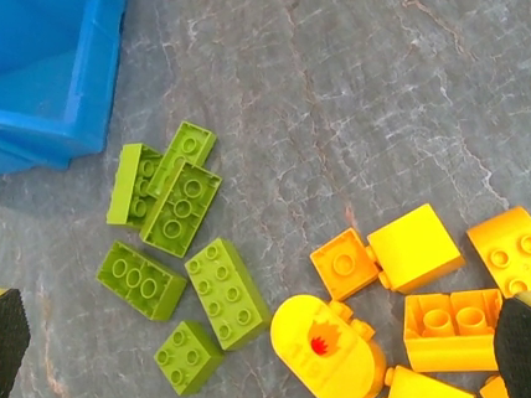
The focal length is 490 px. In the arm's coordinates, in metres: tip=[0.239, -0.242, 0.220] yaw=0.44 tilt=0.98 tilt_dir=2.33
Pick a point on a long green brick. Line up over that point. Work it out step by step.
Long green brick: at (232, 301)
Going straight down, the gripper lands at: (424, 346)
Offset right in the image ≈ -0.113 m
Offset up in the image ≈ 0.030 m
Image right, in the arm's axes = (cos(yaw), sin(yaw)) = (cos(0.44), sin(0.44)) = (0.905, 0.426)
Image up, in the arm's axes = (-sin(yaw), cos(yaw)) = (-0.426, 0.905)
Move = offset right × image right + offset up × image up = -0.113 × (0.905, 0.426) + 0.030 × (-0.426, 0.905) = (-0.115, -0.021) m
Target = tip + move = (0.239, -0.242) + (-0.115, -0.021) = (0.124, -0.263) m
Length of the move = √((-0.115)² + (-0.021)²) = 0.117 m
Lined up before the move (within 0.02 m)? 0.117 ≥ 0.02, so no
